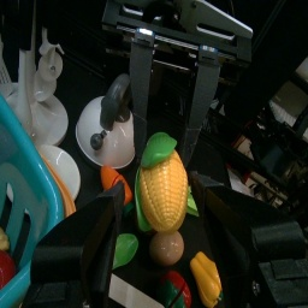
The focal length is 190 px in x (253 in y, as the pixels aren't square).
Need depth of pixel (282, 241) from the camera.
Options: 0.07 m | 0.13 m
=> 0.07 m
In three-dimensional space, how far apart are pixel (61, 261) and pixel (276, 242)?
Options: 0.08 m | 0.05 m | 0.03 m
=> 0.08 m
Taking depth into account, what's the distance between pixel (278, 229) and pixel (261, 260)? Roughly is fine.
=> 0.01 m
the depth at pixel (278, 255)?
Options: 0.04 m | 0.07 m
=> 0.07 m
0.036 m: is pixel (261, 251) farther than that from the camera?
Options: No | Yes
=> Yes
